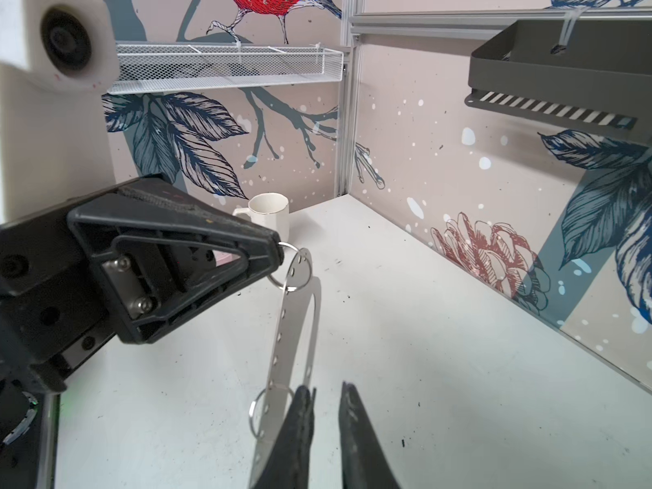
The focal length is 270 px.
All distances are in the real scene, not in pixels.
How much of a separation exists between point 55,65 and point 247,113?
604 mm

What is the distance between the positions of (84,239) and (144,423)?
0.36 meters

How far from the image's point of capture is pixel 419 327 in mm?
489

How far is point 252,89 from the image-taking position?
633mm

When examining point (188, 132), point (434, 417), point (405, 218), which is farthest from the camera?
point (405, 218)

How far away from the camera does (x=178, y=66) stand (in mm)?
499

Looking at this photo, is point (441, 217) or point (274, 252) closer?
point (274, 252)

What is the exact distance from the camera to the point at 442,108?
584mm

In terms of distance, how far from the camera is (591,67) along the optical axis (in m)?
0.35

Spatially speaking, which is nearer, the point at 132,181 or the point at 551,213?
the point at 132,181

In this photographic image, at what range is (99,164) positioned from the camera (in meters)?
0.14

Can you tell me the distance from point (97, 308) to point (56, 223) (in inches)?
1.55

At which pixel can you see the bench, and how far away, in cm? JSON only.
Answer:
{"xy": [402, 339], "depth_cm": 46.8}

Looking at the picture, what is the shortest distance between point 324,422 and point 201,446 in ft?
0.51

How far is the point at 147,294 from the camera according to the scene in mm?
131

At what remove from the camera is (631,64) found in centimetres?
32.6

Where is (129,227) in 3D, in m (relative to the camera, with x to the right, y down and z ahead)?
(-0.080, -0.006, 0.112)

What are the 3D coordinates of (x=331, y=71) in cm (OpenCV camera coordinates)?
(1.3, -38.1, 64.0)
